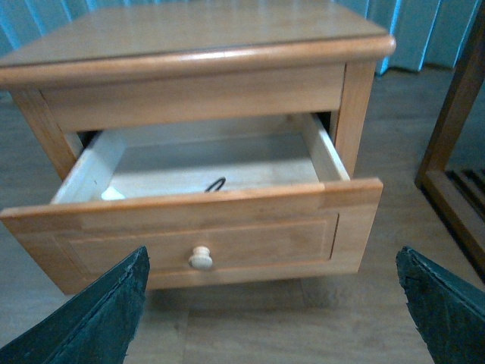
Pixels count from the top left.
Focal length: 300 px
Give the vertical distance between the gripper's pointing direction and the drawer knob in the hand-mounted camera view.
It's 15.9 centimetres down.

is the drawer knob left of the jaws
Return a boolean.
True

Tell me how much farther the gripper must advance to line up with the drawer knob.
Something like 16.0 centimetres.

